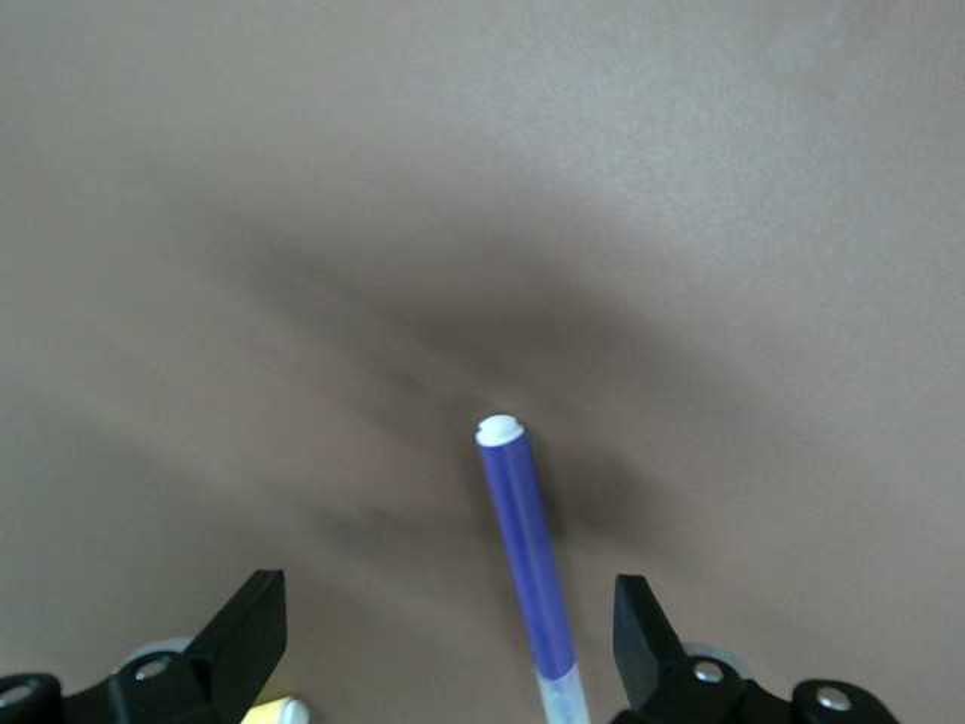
the pen at [525, 560] lateral offset from jaws: Right by 2.3 cm
estimated depth of the pen at [525, 560]: 20.0 cm
